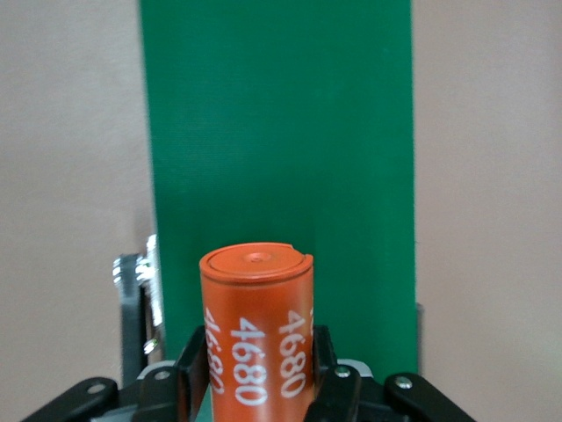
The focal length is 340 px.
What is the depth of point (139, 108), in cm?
23.1
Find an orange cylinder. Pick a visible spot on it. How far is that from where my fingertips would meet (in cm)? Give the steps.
Where the fingertips would meet: pixel (262, 343), depth ≈ 16.4 cm
Orange cylinder: pixel (256, 285), depth ≈ 12.1 cm
Ahead = object depth - fingertip depth = 12.1 - 16.4 = -4.3 cm
Right of the fingertips ≈ 0.1 cm
Down from the fingertips ≈ -3.7 cm
Straight-line distance = √(ahead² + right² + down²) = √((-4.3)² + 0.1² + (-3.7)²) = 5.7 cm
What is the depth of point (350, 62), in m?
0.19
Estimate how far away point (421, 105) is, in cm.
27.8
